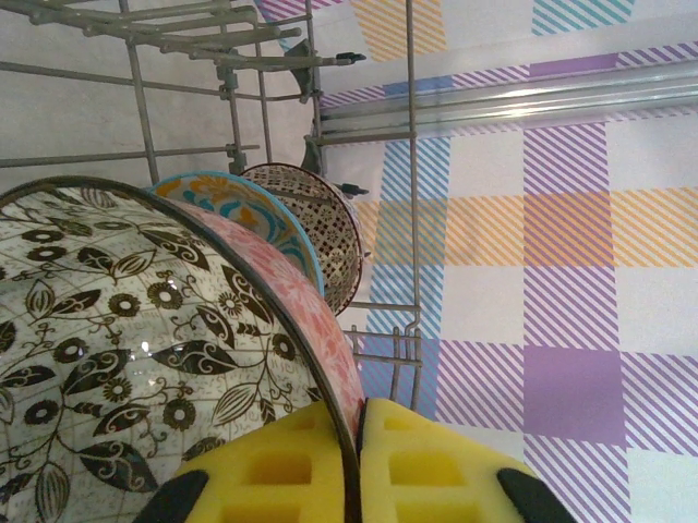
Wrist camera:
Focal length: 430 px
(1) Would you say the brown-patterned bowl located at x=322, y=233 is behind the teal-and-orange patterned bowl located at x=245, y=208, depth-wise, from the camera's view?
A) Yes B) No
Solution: A) Yes
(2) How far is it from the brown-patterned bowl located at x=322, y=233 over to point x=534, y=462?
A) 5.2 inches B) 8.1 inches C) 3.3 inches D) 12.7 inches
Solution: D) 12.7 inches
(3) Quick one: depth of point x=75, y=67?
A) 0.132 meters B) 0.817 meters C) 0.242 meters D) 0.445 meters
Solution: C) 0.242 meters
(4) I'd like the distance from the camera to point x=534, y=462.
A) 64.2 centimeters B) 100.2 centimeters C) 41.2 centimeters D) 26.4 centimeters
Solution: C) 41.2 centimeters
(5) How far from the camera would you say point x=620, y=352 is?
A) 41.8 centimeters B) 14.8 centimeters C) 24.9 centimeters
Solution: A) 41.8 centimeters
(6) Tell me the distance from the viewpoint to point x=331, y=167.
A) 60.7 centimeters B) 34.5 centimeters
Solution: A) 60.7 centimeters
